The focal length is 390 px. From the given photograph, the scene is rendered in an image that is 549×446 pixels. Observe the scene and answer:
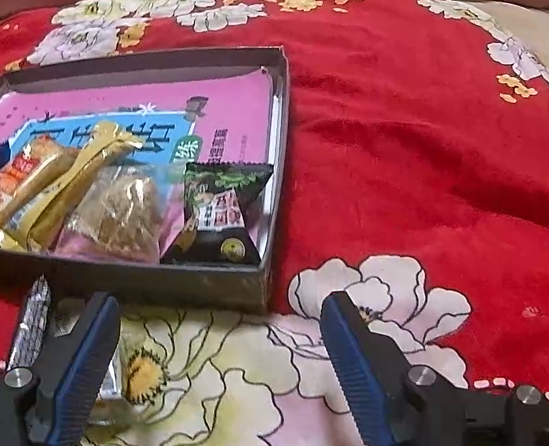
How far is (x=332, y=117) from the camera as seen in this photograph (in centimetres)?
27.7

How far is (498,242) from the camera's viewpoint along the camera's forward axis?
0.682 ft

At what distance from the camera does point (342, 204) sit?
22.6 centimetres

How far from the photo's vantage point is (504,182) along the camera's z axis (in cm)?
22.8

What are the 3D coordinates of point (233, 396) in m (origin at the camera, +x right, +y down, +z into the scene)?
(-0.015, 0.072, 0.149)

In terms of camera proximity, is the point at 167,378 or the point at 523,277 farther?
the point at 523,277

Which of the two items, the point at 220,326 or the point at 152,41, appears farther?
the point at 152,41

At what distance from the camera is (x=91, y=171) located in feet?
0.712

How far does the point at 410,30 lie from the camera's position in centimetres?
38.0

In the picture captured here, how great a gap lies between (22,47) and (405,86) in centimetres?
50.9

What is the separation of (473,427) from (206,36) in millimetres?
410

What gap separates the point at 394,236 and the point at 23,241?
0.210 m

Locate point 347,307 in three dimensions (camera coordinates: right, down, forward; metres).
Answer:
(0.022, 0.025, 0.112)

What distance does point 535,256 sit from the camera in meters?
0.194

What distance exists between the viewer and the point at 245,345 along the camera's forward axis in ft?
0.551

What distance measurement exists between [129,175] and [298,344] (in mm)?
126

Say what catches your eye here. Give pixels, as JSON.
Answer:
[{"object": "clear-wrapped cake", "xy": [115, 373]}]
